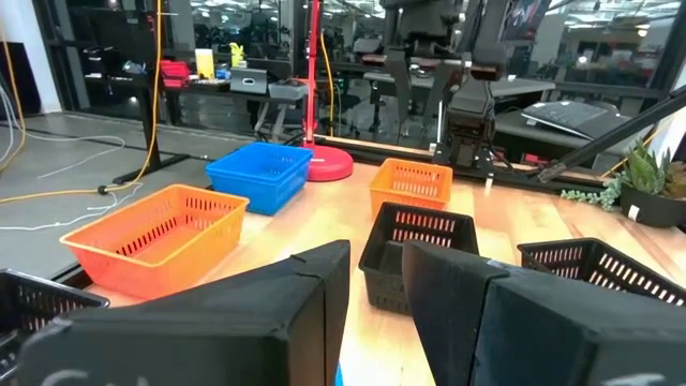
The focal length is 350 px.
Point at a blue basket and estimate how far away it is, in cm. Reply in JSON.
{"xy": [243, 175], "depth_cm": 48.1}
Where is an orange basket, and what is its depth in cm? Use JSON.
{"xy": [148, 250], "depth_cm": 41.6}
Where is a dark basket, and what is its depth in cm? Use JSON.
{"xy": [405, 223], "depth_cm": 44.6}
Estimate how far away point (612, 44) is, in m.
2.522
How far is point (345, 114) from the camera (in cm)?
317.5
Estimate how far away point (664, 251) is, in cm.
47.9
